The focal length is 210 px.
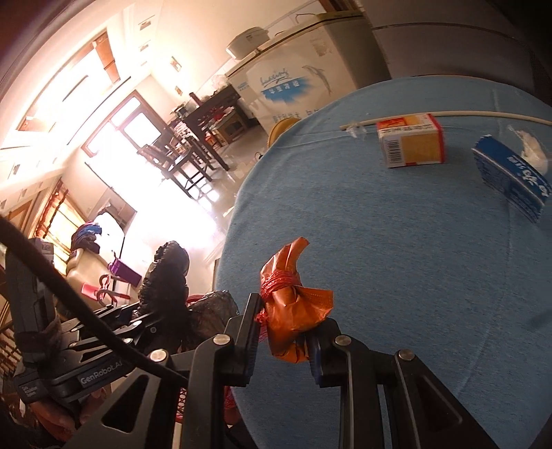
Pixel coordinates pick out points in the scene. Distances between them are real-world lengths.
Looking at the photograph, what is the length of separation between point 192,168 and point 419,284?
3102 millimetres

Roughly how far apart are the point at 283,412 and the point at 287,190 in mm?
281

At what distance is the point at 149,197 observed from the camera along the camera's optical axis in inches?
155.33

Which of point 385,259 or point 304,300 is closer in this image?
point 304,300

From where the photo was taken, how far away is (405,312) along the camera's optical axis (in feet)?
0.457

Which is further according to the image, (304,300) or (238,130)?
(238,130)

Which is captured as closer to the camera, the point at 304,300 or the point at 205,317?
the point at 304,300

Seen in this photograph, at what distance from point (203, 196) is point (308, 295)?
7.698 feet

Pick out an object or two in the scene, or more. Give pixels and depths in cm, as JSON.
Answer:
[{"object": "orange wrapper", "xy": [293, 311], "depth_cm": 9.0}, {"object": "blue tablecloth", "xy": [396, 241], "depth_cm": 17.6}]

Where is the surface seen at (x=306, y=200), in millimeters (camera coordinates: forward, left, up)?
(275, -36, 58)

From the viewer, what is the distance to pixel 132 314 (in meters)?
0.158

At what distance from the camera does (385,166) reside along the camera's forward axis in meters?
0.236

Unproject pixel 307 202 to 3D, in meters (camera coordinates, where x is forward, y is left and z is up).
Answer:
(0.271, -0.037, 0.054)

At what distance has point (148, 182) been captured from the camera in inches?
156.89

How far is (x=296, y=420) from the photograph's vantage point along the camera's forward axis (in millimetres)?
129

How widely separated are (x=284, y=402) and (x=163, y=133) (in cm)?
493.4

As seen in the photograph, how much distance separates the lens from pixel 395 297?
0.151 m

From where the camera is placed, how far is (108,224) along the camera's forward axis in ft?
9.807
